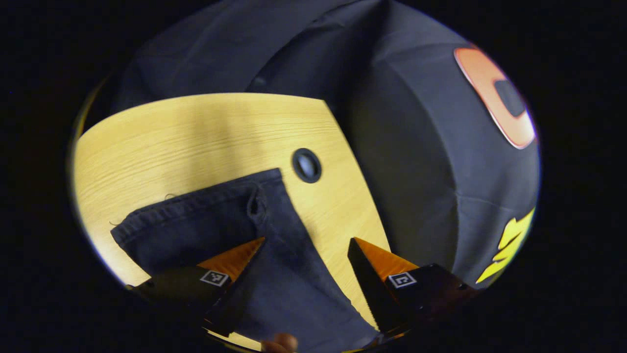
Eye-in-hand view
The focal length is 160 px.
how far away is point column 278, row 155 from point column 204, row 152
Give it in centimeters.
9.0
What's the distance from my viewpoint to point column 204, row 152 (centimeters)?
12.7
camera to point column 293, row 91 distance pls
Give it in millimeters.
383
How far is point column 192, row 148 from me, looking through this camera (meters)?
0.119
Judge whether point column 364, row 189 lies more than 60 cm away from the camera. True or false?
false
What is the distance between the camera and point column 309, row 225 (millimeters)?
182
